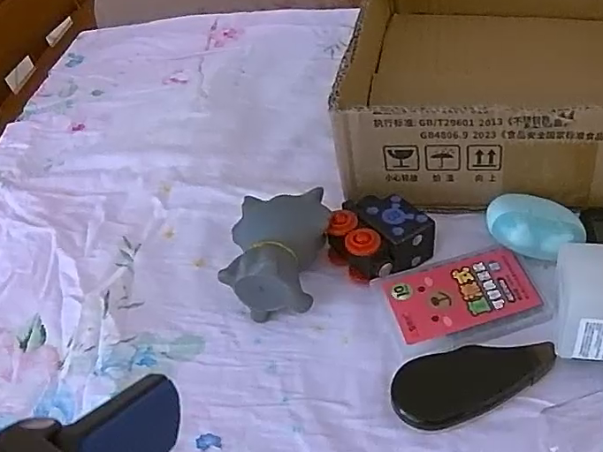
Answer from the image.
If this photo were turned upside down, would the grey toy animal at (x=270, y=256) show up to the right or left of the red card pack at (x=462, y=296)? right
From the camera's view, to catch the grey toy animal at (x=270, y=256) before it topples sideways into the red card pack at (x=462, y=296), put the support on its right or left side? right
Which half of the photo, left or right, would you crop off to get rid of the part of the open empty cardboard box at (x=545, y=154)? right
